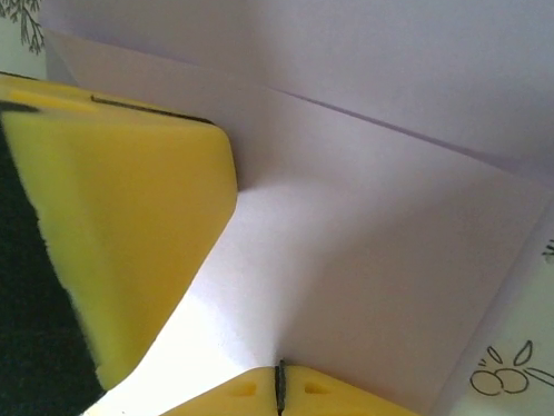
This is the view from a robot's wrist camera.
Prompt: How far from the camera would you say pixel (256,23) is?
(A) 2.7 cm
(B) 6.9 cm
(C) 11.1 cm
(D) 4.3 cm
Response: B

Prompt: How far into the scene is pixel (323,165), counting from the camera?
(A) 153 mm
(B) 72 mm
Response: B

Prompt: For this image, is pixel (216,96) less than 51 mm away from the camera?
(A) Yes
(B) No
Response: B

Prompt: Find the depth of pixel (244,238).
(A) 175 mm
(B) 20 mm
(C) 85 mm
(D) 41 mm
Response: C

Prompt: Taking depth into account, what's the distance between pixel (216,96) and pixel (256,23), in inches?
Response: 0.6 in

